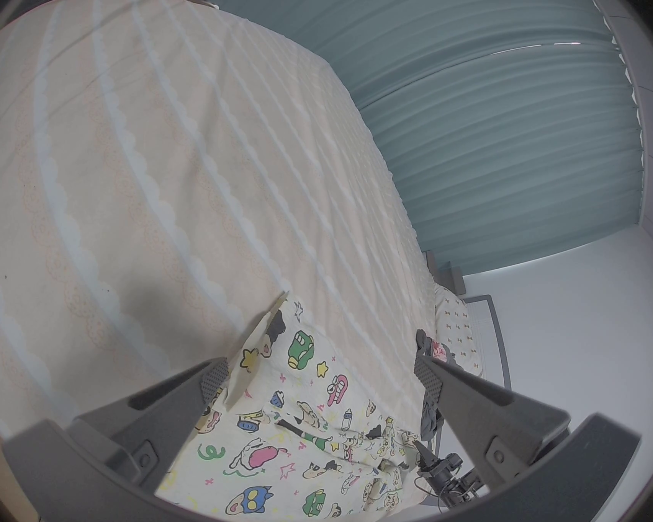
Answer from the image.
Question: Point column 453, row 328 vs point column 260, row 372: is the first one nearer the camera?
Answer: No

Question: Along the viewing direction, how far away is point column 188, row 283? Tell me briefly.
Answer: The z-distance from the camera to point column 188, row 283 is 5.9 inches.

Question: At what distance from the camera does point column 368, row 101 appear? Tell me briefly.
Answer: Point column 368, row 101 lies at roughly 42.1 inches from the camera.

